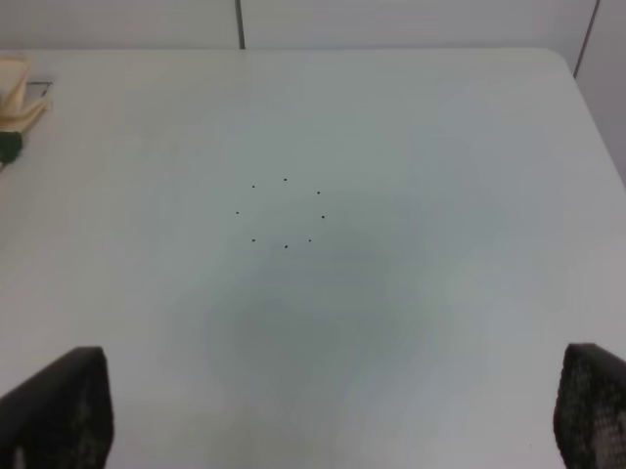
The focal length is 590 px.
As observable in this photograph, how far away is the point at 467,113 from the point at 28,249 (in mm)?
437

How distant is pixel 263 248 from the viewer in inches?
19.41

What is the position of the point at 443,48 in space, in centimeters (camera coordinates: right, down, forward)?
(15.5, -22.7, 72.6)

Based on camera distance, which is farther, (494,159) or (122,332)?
(494,159)

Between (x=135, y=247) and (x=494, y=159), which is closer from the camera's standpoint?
(x=135, y=247)

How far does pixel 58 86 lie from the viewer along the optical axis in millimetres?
654

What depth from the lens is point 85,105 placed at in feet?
2.070

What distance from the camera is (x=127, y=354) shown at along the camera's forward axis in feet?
1.388

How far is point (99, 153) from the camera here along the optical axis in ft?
1.880

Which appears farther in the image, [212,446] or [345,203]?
[345,203]

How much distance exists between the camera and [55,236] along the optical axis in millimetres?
499

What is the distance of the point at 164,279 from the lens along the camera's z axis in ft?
1.540

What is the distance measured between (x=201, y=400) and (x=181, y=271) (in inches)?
4.55

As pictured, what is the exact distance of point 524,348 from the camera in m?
0.431

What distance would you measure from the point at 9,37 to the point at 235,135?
0.346 metres

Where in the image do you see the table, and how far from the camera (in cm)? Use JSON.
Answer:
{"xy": [392, 147], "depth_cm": 58.6}

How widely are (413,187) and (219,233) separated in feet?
0.595

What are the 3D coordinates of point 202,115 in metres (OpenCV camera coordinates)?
(-0.116, -0.124, 0.619)
